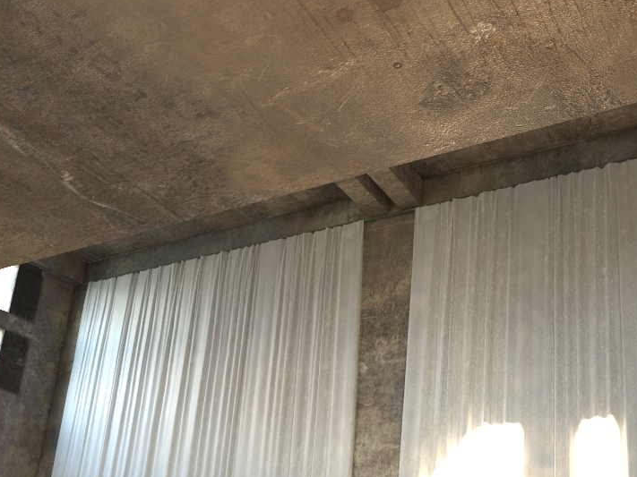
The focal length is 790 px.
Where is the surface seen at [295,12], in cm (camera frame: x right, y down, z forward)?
(-11, -105, 396)

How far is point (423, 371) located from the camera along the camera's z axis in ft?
43.3

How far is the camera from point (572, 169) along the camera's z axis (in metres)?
13.7

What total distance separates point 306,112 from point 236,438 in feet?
36.8

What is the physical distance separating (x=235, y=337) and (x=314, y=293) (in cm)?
198

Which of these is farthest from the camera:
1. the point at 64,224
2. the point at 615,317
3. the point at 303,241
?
the point at 303,241

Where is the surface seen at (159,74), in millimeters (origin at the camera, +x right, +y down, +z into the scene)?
(-858, -866, 4449)

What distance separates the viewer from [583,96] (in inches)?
169

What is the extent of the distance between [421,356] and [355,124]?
921 centimetres

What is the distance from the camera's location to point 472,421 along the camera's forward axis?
12363 millimetres

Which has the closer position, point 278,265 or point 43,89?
point 43,89

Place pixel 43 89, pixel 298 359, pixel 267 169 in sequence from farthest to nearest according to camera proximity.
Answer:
pixel 298 359
pixel 267 169
pixel 43 89

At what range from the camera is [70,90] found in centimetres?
464

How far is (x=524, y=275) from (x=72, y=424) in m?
10.6

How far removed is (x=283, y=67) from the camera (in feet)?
14.1

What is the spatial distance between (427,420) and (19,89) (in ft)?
31.6

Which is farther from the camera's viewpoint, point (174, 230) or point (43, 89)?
point (174, 230)

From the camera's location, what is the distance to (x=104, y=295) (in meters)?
18.7

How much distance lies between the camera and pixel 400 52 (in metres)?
4.13

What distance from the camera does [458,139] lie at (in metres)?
4.71

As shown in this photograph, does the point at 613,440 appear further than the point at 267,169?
Yes

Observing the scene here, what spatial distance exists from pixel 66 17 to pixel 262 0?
1006mm

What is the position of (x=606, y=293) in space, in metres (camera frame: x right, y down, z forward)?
(4.42, 0.84, 12.10)
